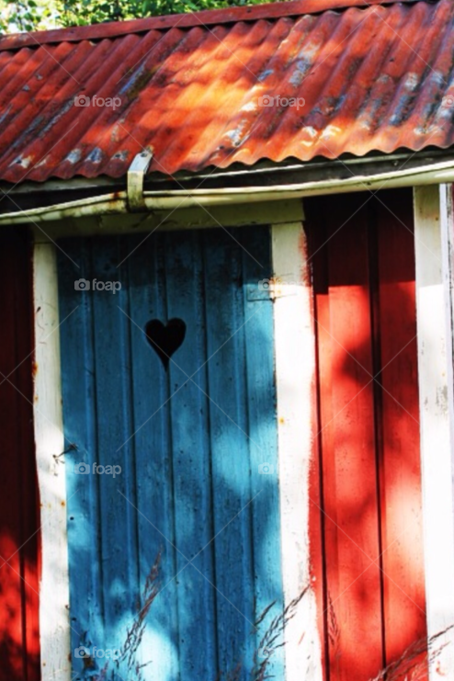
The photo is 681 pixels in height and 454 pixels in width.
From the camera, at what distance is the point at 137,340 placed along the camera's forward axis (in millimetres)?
5230

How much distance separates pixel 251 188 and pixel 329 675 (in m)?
2.06

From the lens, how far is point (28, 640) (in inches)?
208

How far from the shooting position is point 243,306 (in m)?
5.06

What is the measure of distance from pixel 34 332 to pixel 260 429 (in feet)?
3.84

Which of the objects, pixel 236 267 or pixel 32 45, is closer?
pixel 236 267

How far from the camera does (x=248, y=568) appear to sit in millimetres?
4986

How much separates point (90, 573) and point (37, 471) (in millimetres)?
530

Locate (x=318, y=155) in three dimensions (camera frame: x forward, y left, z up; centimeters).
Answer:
(461, -36, 73)

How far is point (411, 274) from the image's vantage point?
15.8 ft

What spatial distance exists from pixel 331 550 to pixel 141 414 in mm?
1048

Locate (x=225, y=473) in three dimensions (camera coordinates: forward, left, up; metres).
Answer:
(5.05, 0.01, -0.59)

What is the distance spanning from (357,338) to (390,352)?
155 millimetres

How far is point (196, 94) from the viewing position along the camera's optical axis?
17.9 feet

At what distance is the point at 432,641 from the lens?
410 centimetres

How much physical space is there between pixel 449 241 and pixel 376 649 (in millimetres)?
1776

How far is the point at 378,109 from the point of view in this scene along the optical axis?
16.0ft

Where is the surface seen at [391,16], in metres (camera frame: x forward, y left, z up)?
(5.81, -0.81, 1.59)

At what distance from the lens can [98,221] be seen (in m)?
5.23

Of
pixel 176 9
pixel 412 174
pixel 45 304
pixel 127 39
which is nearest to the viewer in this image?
pixel 412 174

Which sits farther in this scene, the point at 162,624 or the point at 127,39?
the point at 127,39

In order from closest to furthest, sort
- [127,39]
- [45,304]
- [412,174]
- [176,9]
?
1. [412,174]
2. [45,304]
3. [127,39]
4. [176,9]
